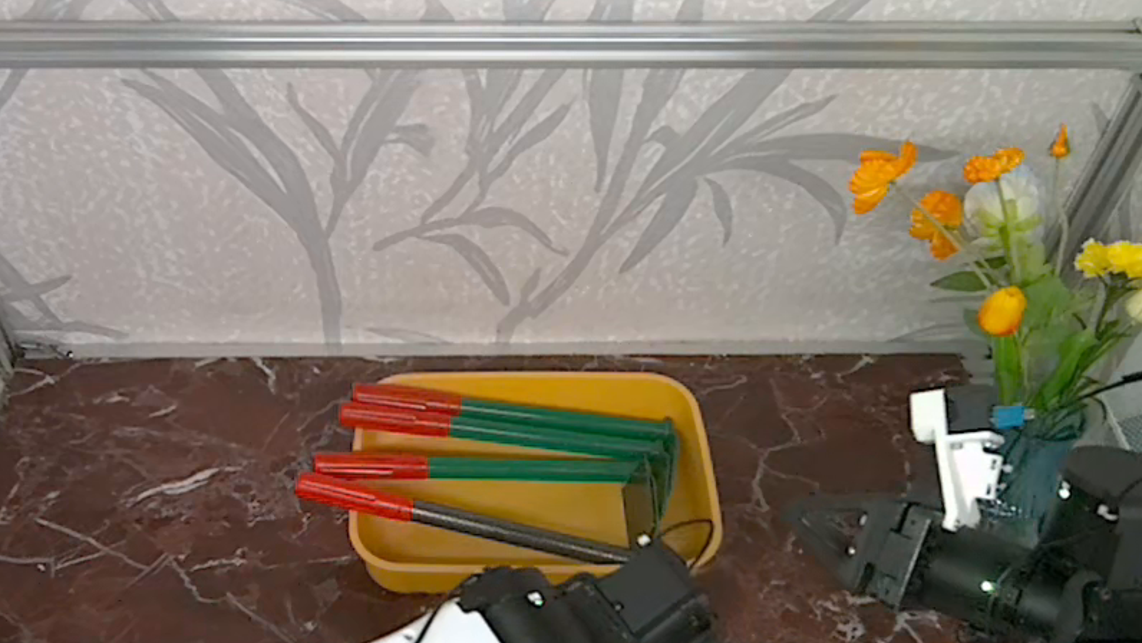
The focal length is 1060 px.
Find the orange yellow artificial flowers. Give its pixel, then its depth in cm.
(1053, 315), 89.0 cm
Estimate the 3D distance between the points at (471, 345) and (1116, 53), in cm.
70.0
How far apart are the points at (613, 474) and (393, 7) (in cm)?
50.2
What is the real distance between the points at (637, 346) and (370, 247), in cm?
33.9
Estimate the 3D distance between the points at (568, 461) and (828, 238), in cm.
38.6
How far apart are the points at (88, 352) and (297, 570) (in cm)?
42.1
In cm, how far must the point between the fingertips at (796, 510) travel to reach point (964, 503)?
11.0
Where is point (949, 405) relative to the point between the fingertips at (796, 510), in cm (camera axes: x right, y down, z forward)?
7.4, -7.0, -6.9
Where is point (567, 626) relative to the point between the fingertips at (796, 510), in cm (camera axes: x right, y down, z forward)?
-17.6, 5.2, -16.6
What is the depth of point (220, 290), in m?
1.217
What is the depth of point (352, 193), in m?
1.120
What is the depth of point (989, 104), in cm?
104.1
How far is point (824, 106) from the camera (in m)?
1.044
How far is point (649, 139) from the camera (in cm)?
107.0
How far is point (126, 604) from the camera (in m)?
1.025
